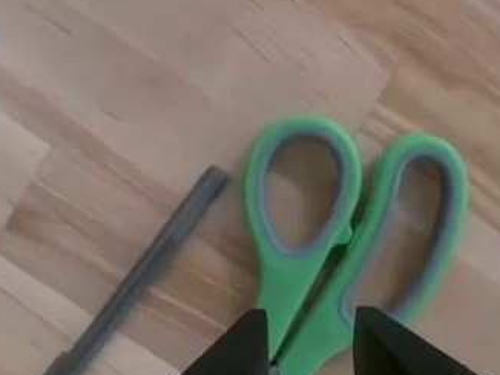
1. What planar nudge makes the fingers point straight at the grey pen located at 65,369? Measure in cm. Leave out the unit. Positive means right and up.
-8.2, -5.1
2. up/down in my cam frame to face the green-handled scissors
down
3. Robot, how far forward along the gripper's pointing direction is the green-handled scissors from your fingertips? Measure in cm. Leave out the unit.
5.2
4. The grey pen located at 65,369: still ahead of the fingertips after they advance 2cm in the direction they face?
Yes
